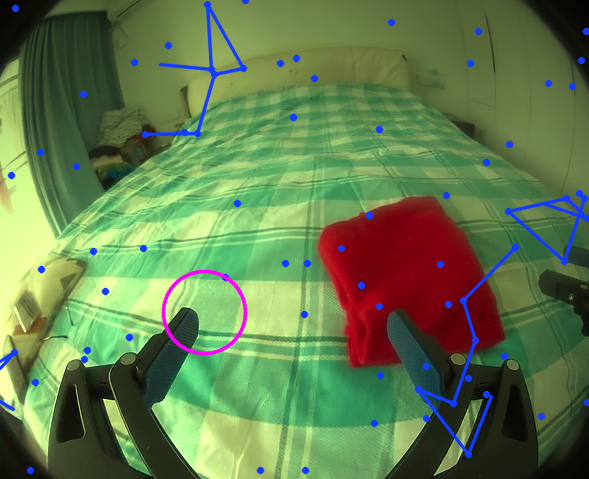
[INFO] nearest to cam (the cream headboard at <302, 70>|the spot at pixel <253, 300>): spot at pixel <253, 300>
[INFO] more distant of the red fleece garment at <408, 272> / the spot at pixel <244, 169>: spot at pixel <244, 169>
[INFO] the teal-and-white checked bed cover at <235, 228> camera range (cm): 37.8
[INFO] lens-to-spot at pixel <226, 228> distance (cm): 38.4
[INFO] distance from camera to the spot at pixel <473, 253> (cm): 21.0
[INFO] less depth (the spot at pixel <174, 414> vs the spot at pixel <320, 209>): spot at pixel <174, 414>
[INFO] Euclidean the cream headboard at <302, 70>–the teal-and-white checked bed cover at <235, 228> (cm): 138.1
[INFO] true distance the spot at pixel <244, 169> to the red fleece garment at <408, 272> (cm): 54.7
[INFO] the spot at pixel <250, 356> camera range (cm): 21.9
